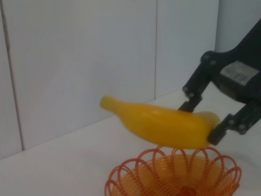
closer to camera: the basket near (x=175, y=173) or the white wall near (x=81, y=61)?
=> The basket.
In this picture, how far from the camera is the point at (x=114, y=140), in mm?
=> 477 mm.
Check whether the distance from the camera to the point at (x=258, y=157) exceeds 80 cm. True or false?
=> False.
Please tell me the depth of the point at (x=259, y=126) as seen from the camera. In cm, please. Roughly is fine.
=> 53 cm.
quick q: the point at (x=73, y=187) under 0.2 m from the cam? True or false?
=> False.
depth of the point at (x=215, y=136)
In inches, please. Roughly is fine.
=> 10 in.
